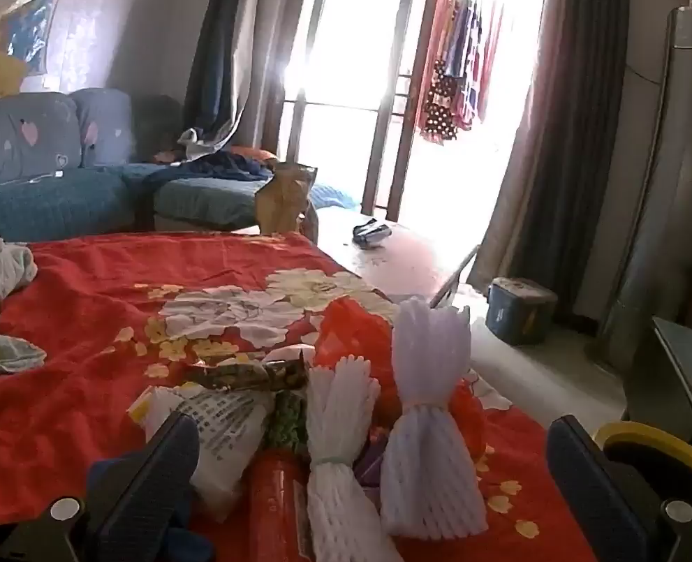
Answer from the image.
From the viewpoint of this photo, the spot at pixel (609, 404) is 4.6 feet away.
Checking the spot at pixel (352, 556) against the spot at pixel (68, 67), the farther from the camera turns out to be the spot at pixel (68, 67).
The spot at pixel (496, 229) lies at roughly 6.8 feet from the camera.
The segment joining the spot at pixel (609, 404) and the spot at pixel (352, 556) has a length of 5.3 feet.
